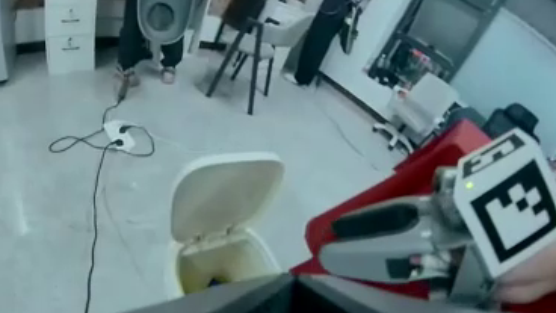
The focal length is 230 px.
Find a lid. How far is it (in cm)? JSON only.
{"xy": [222, 189], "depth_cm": 33.7}
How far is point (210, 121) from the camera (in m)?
1.387
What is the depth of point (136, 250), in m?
0.681
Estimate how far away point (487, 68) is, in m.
2.122
